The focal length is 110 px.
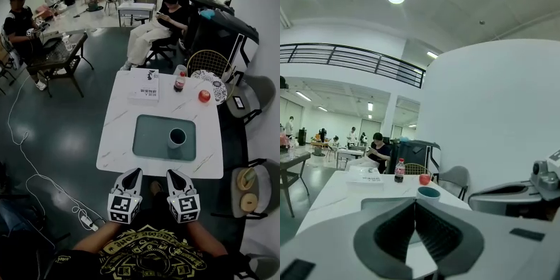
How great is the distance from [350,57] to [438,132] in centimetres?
339.4

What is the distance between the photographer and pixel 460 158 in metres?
1.609

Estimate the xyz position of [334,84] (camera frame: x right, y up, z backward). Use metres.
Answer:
(-2.472, 1.691, -2.467)

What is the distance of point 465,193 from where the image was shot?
118.8cm

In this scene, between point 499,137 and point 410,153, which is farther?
point 410,153

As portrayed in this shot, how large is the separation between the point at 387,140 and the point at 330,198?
6.495 ft

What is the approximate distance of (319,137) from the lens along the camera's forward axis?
166.21 inches

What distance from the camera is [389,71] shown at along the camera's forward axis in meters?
2.968

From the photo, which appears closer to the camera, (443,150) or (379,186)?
(379,186)

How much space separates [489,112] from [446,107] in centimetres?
94.7

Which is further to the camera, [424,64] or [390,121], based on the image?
[424,64]

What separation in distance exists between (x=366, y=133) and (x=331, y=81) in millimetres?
3130

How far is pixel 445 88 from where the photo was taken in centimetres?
227.5

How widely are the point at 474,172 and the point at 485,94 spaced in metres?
1.117

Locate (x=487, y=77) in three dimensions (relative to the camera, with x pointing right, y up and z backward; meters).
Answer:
(1.028, 0.970, -1.387)

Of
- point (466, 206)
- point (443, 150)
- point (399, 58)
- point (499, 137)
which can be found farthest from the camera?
point (399, 58)

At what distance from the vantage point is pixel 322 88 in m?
2.679

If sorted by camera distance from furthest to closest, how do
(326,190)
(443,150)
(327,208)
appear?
1. (443,150)
2. (326,190)
3. (327,208)

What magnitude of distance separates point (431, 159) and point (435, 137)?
2.478 ft

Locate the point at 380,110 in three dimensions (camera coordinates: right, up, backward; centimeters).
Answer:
(-178.1, 139.5, -469.5)

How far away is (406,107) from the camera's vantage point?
404.5cm

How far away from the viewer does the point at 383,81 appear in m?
2.790

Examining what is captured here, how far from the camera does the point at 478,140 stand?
139.5cm
